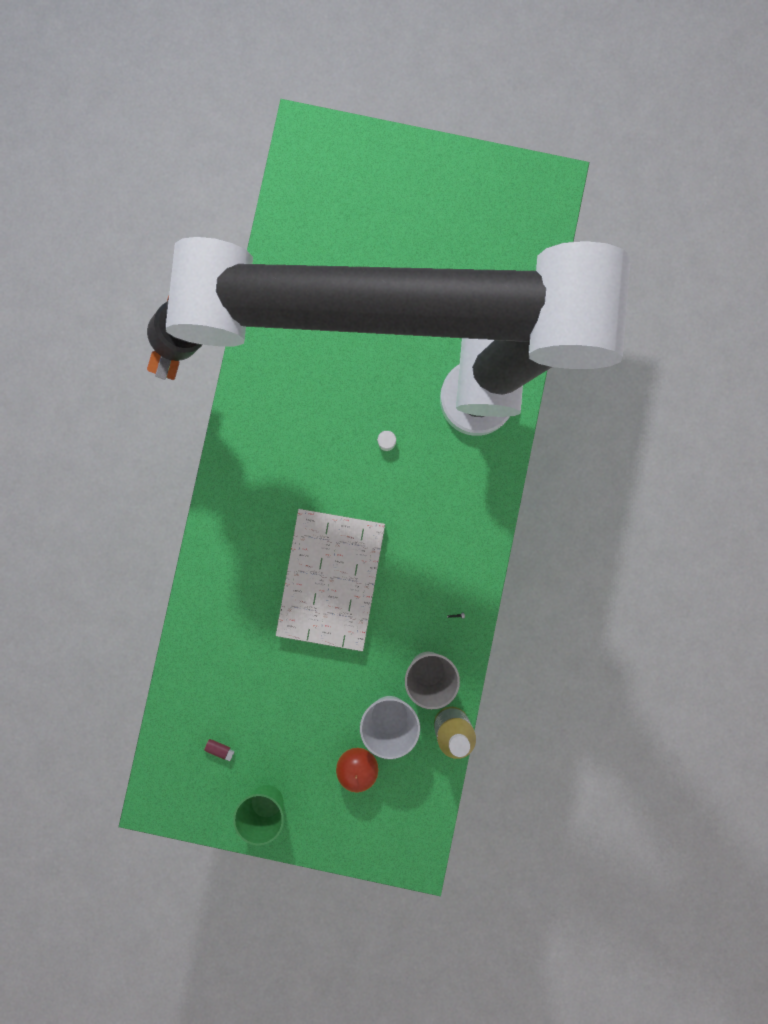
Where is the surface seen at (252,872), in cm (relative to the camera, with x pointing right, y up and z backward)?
(-32.7, -89.6, -187.6)

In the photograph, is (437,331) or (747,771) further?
(747,771)

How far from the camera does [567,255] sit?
2.400ft

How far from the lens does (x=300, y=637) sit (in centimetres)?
122.3

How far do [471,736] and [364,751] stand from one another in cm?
18.2

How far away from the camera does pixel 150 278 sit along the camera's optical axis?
1.94 meters

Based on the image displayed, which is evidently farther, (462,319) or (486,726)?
(486,726)

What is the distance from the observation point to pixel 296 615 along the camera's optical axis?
4.017 ft

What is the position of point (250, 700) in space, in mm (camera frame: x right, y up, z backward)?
(-220, -311, -1245)

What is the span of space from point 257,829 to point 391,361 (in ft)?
2.59

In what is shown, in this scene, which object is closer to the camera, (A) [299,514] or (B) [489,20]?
(A) [299,514]

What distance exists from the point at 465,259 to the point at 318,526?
0.52 meters

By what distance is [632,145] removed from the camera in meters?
1.96

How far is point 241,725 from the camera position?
4.080 ft

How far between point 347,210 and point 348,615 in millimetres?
683

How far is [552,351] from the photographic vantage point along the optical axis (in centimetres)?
75.2

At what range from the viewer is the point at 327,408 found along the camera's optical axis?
4.158 ft
